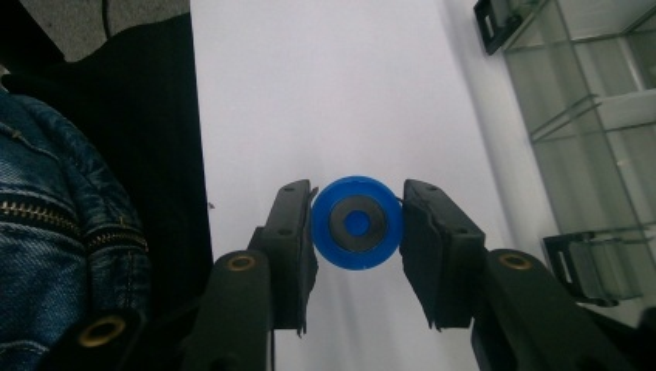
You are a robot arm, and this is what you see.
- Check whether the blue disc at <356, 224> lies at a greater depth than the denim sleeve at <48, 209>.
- no
